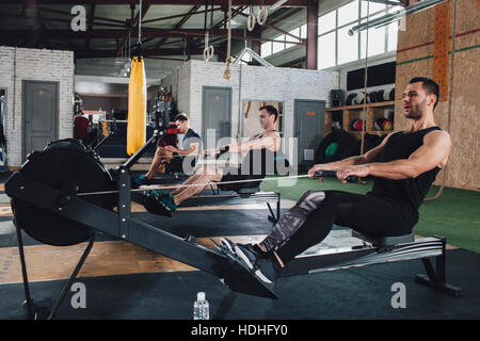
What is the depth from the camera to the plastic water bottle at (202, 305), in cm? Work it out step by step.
Edge pixels: (201, 291), (201, 319)
Real size across the line of sight ≈ 13.2 cm
Apparent size = 319 - 291 = 28 px
Focal length ≈ 420 px
Distance from the camera = focal length × real size / apparent size = 420 × 13.2 / 28 = 198.0 cm
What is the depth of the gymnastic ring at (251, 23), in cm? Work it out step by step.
Edge pixels: (251, 13), (250, 31)
Real size across the line of sight ≈ 23.2 cm
Apparent size = √((251 - 250)² + (31 - 13)²) = 18 px
Distance from the camera = focal length × real size / apparent size = 420 × 23.2 / 18 = 541.3 cm
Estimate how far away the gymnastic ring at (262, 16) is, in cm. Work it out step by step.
Edge pixels: (264, 6), (260, 25)
Real size across the line of sight ≈ 25.0 cm
Apparent size = √((264 - 260)² + (25 - 6)²) = 19 px
Distance from the camera = focal length × real size / apparent size = 420 × 25.0 / 19 = 552.6 cm
